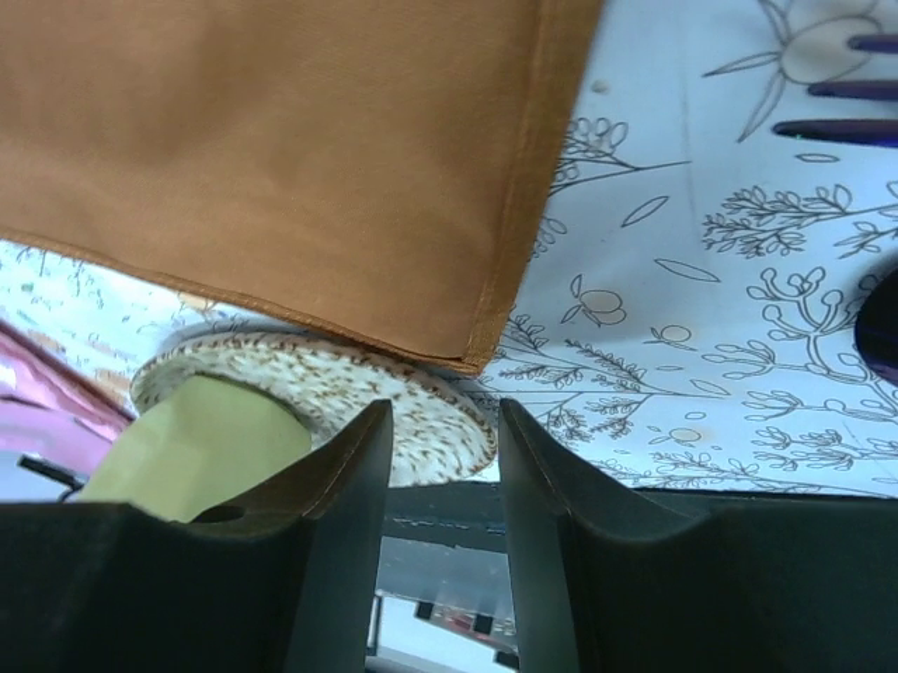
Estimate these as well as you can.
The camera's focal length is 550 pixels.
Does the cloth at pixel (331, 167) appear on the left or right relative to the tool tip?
left
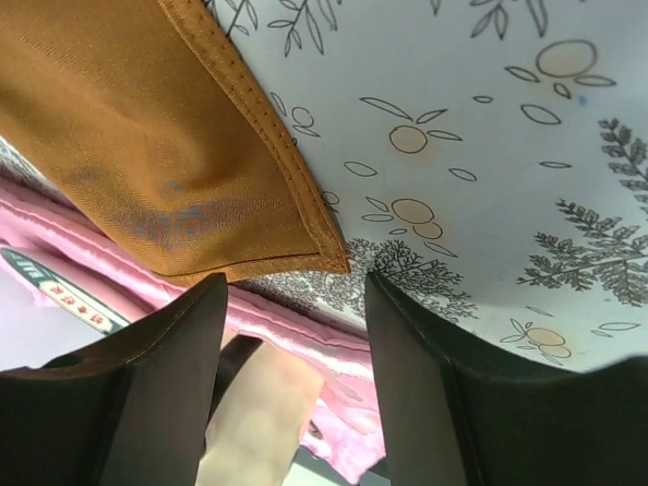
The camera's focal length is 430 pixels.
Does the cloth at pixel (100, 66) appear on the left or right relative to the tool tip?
left
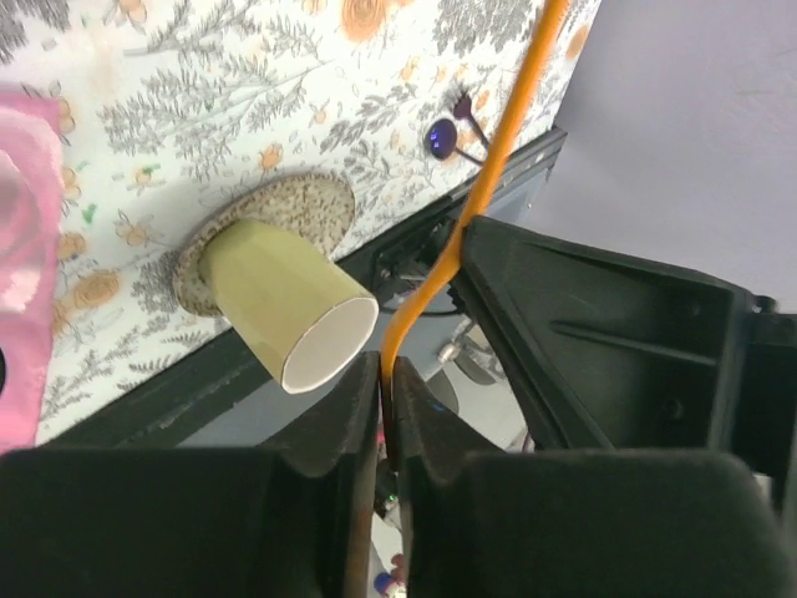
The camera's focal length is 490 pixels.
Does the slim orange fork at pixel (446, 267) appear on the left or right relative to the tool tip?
right
